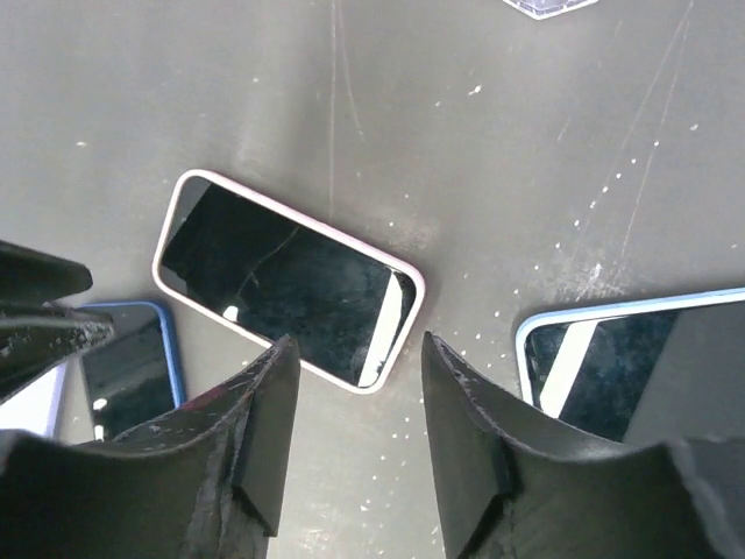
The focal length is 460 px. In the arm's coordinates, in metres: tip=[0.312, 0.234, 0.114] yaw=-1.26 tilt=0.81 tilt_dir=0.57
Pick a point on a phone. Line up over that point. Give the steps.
Phone: at (270, 273)
Where the gripper would land: (407, 306)
Offset right in the picture ≈ -0.076 m
Offset up in the picture ≈ 0.015 m
Picture right, in the arm's axes = (cos(yaw), sin(yaw)) = (cos(-1.26), sin(-1.26)) = (0.306, -0.952)
Picture up, in the arm's axes = (-sin(yaw), cos(yaw)) = (0.952, 0.306)
Move = offset right * picture right + offset up * picture up = -0.076 * (0.306, -0.952) + 0.015 * (0.952, 0.306) = (-0.009, 0.077) m
Goal = tip + move = (0.312, 0.234) + (-0.009, 0.077) = (0.303, 0.311) m
Distance to move = sqrt((-0.009)^2 + 0.077^2) = 0.078 m
Lined up before moving (within 0.02 m)? 0.078 >= 0.02, so no
